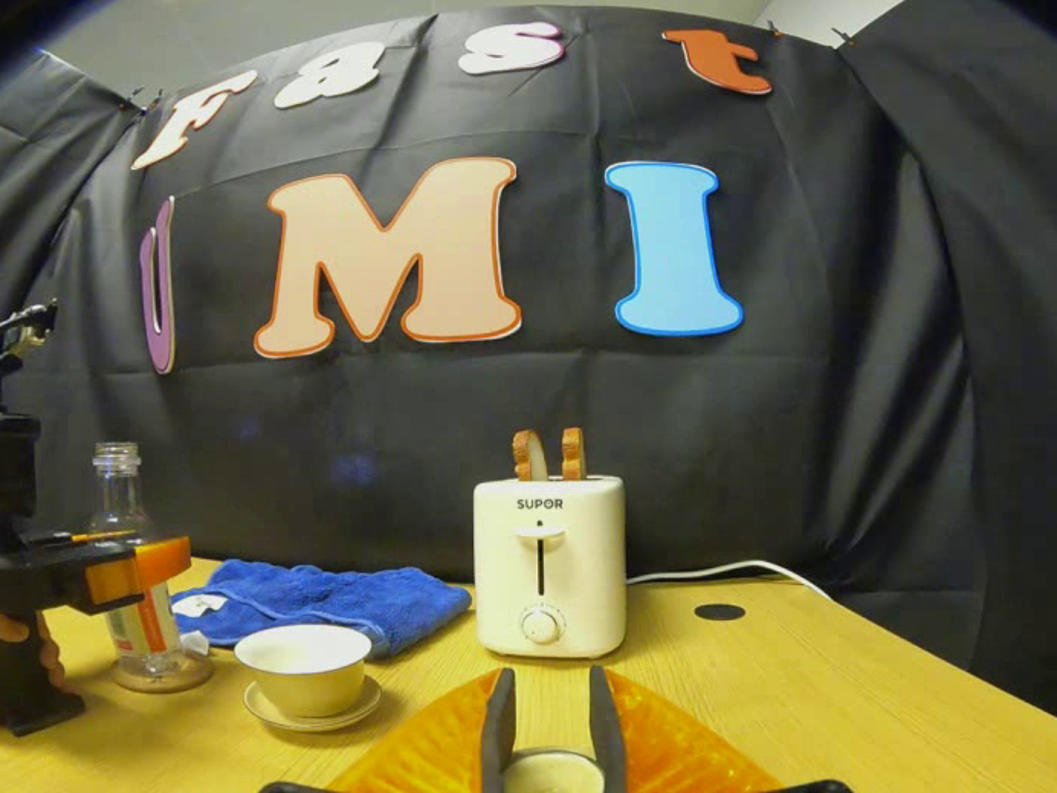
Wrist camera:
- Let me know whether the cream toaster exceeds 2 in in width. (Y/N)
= Y
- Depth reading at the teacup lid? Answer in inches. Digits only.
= 4
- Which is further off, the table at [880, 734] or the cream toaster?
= cream toaster
